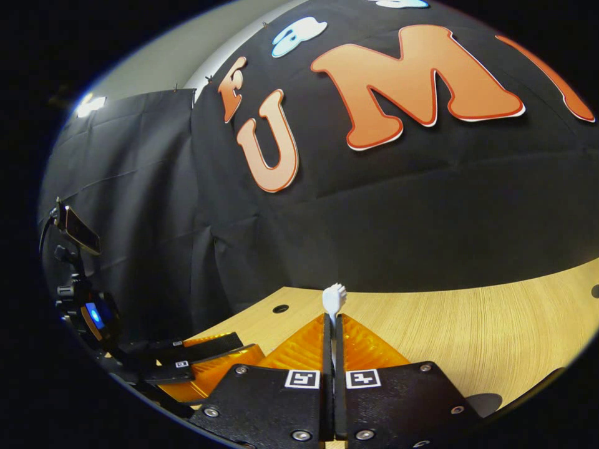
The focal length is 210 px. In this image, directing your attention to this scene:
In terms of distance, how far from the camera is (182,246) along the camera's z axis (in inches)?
28.90

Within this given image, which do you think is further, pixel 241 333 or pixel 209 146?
pixel 209 146

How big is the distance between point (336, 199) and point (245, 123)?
17.34 inches

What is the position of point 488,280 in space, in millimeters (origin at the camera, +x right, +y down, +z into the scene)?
(370, 126, 246)

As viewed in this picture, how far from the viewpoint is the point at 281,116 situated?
1.469 ft

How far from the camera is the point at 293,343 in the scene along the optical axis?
97 millimetres

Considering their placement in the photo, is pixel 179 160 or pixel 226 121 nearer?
pixel 226 121

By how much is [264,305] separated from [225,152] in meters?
0.629

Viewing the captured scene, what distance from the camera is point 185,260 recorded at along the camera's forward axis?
734 mm

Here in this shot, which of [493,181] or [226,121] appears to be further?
[226,121]

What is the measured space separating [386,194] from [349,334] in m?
0.310

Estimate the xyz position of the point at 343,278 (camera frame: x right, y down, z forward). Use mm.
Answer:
(116, 165, 510)

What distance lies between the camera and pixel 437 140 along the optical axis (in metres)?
0.239

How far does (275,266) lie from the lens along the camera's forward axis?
0.690 m

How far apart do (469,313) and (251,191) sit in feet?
2.273

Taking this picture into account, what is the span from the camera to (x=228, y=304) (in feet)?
2.571

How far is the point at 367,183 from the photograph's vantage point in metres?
0.362

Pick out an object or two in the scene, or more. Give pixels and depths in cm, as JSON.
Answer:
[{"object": "toothbrush", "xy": [333, 298], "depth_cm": 13.4}]
